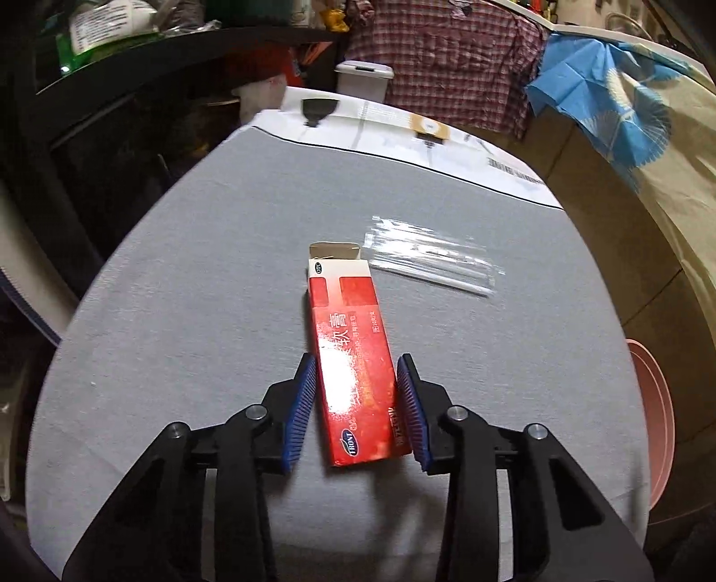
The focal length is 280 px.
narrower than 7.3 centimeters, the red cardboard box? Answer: yep
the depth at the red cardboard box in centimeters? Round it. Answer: Close to 12 centimeters.
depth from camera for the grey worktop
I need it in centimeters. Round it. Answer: The depth is 14 centimeters.
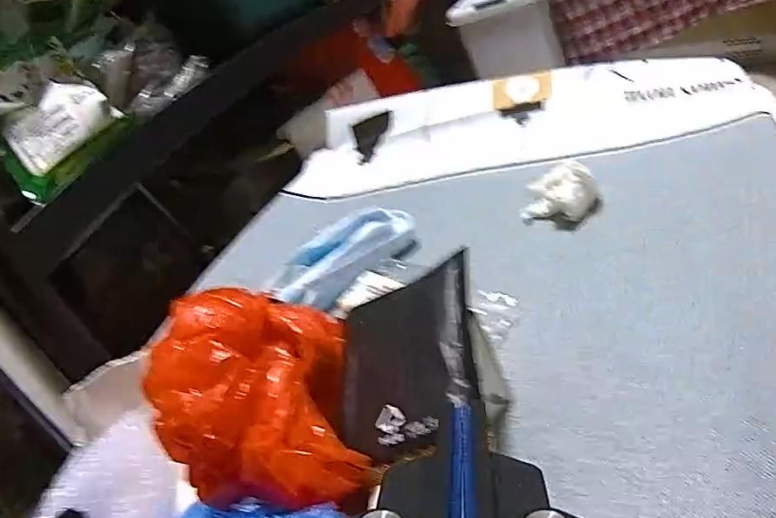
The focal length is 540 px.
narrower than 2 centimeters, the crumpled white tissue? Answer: nope
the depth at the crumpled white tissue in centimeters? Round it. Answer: Close to 32 centimeters.
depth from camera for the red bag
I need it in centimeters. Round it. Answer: The depth is 18 centimeters.
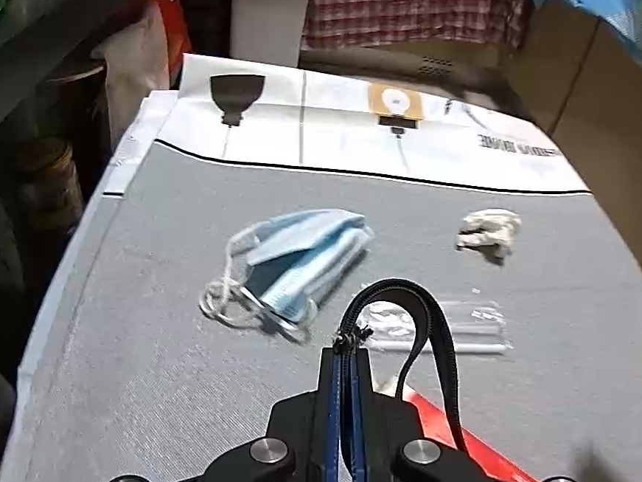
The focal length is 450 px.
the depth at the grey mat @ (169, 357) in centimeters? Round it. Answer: Close to 23 centimeters.
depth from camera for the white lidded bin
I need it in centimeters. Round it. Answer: The depth is 89 centimeters.
